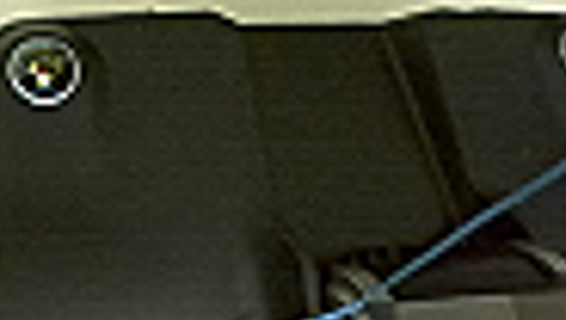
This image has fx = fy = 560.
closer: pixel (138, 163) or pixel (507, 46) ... pixel (138, 163)
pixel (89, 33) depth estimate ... 44.1 centimeters
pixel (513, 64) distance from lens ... 59.5 centimeters
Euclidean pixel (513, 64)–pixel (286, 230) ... 31.1 centimeters
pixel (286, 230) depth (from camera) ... 44.1 centimeters
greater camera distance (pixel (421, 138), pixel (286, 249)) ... pixel (421, 138)
